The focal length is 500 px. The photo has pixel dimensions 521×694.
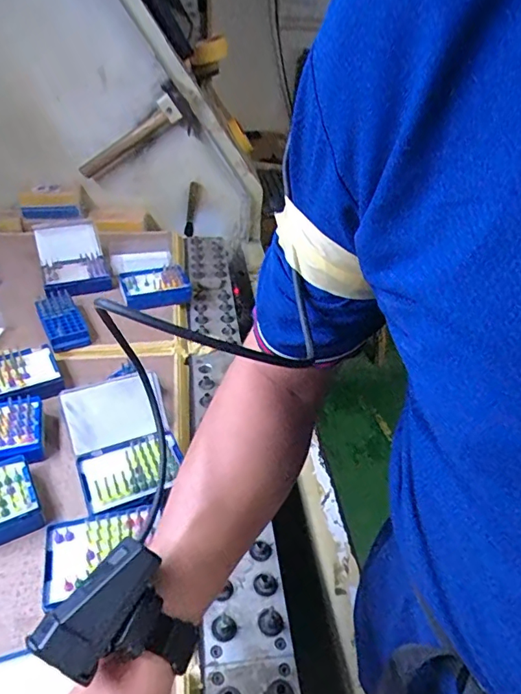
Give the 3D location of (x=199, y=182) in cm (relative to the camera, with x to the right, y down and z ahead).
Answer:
(-13.8, -37.2, 112.5)

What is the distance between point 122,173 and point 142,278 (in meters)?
0.339

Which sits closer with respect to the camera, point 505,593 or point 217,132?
point 505,593

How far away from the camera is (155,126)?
99.7cm

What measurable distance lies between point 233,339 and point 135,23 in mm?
637

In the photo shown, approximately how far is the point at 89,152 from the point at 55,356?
0.596 meters

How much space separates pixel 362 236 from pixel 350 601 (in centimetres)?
43.4

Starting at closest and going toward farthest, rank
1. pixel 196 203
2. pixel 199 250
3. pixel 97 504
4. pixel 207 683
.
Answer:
pixel 207 683 → pixel 97 504 → pixel 199 250 → pixel 196 203

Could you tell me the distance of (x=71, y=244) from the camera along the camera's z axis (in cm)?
87.6

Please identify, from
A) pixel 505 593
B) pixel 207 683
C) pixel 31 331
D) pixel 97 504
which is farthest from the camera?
pixel 31 331

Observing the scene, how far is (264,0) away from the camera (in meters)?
2.040

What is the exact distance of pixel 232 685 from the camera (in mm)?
408

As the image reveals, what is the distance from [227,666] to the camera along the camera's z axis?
0.419 metres

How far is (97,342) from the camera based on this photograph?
74.1cm

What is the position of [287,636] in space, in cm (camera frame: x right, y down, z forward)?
(2.4, 25.6, 43.9)

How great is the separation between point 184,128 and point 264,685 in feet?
3.152

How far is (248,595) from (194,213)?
88.3 centimetres

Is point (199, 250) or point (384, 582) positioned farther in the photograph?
point (199, 250)

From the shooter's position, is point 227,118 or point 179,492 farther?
point 227,118

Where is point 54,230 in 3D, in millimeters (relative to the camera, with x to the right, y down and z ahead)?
(-374, -211, 903)

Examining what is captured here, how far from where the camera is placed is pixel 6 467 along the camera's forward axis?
1.678 ft

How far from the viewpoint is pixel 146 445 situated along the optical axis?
54.2 centimetres

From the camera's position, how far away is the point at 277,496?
38.4cm
